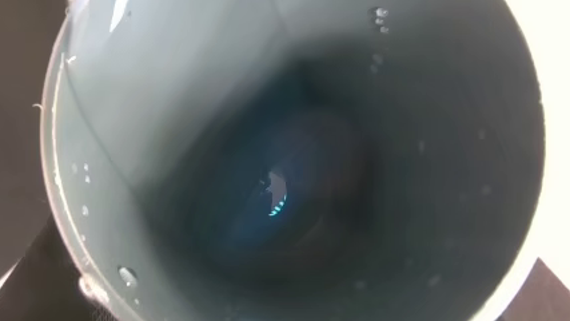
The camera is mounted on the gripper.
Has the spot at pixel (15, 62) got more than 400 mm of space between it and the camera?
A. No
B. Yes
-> A
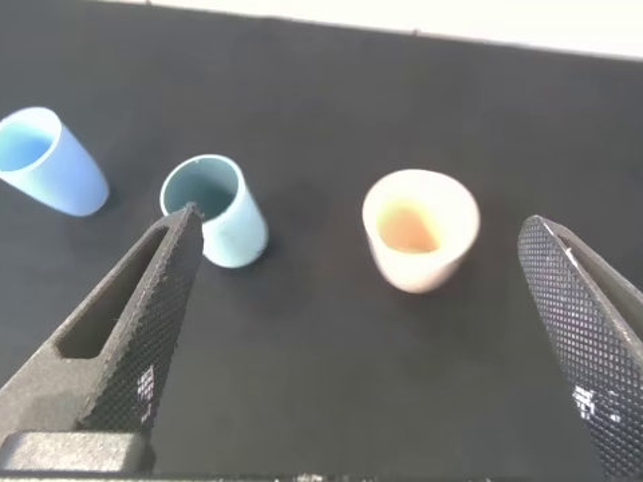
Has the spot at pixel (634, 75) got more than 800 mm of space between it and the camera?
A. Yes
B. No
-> B
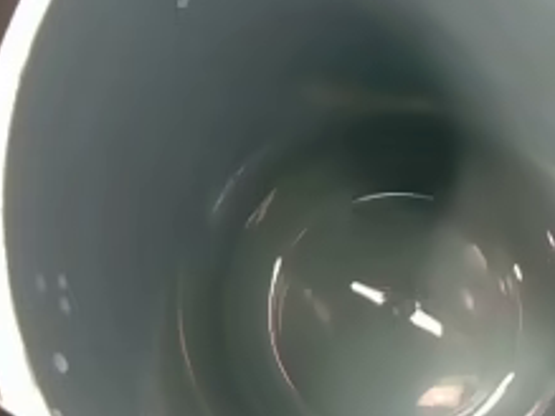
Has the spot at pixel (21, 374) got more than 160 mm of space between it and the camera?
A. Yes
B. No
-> B
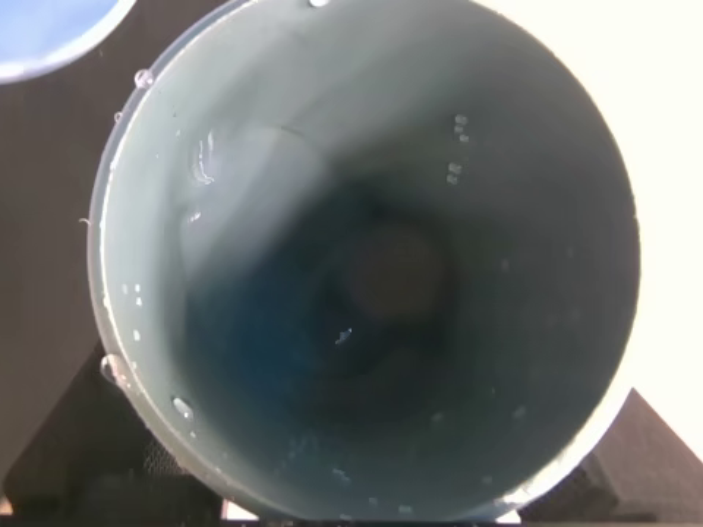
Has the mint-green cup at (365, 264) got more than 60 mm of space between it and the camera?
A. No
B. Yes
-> B
